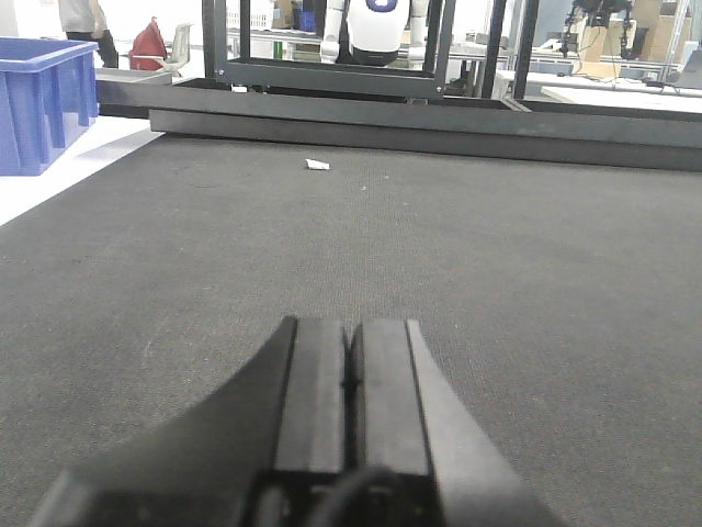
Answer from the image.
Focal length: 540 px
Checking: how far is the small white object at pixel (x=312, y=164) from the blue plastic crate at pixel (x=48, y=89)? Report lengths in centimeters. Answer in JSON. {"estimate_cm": 42.2}
